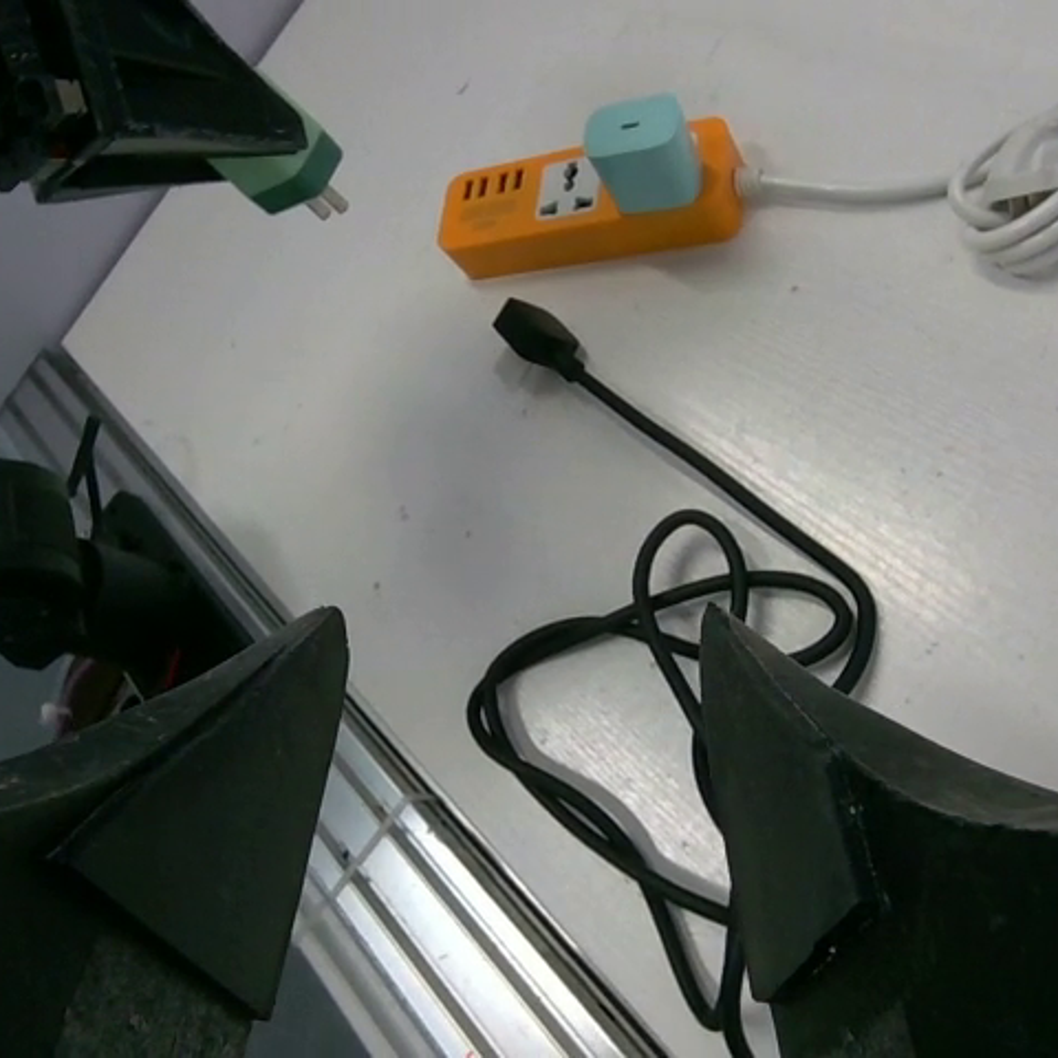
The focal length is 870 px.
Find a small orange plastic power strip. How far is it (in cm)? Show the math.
Location: (534, 214)
Edge pixels: (581, 148), (600, 259)
Span in pixels = √((600 - 581)² + (259 - 148)²) = 113 px
Real span ≈ 5.6 cm
Depth = focal length × real span / span in pixels = 870 × 5.6 / 113 = 43.1 cm
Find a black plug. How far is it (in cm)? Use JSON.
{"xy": [534, 331], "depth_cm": 41.4}
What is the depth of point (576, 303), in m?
0.448
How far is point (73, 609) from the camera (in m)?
0.422
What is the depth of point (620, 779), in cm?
36.1
